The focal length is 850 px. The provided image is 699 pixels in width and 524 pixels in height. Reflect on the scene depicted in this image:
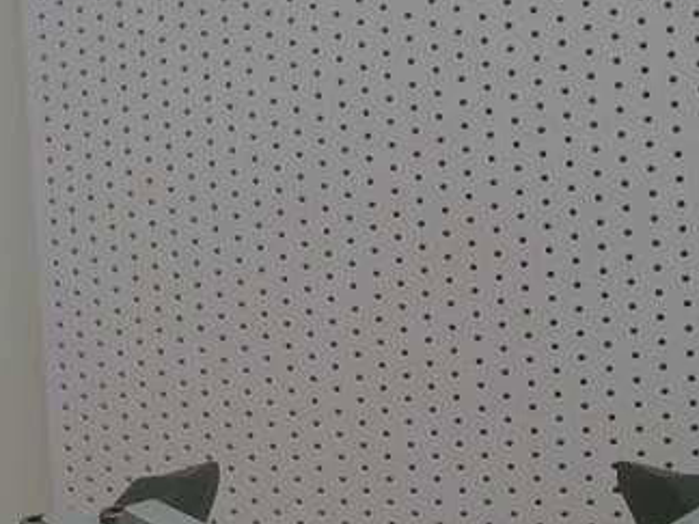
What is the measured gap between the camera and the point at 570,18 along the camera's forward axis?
0.553m

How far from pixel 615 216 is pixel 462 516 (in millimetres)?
226

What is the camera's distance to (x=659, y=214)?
0.538 m

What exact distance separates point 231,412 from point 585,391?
0.251 meters

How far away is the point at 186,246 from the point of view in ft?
2.062

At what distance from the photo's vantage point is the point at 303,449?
603 mm

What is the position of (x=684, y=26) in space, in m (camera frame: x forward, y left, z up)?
(0.534, -0.213, 0.149)

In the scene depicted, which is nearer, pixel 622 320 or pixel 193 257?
pixel 622 320

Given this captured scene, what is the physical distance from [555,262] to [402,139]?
0.133 meters

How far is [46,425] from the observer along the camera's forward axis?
71.1 centimetres

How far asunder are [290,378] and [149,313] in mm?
119

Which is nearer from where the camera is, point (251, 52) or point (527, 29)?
point (527, 29)

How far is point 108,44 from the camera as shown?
0.647 metres

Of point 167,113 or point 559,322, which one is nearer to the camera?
point 559,322

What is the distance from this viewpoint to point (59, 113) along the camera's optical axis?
0.658 m

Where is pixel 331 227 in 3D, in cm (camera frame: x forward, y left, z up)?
(59.8, 1.2, 2.4)

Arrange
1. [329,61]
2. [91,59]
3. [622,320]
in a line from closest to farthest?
1. [622,320]
2. [329,61]
3. [91,59]

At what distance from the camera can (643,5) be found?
1.773ft

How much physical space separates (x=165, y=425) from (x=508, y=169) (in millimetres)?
312

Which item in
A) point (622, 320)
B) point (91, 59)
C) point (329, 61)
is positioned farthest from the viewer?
point (91, 59)

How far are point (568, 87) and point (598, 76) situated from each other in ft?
0.066

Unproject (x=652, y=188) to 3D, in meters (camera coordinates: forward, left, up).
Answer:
(0.539, -0.194, 0.047)

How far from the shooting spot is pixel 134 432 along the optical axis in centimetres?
64.0
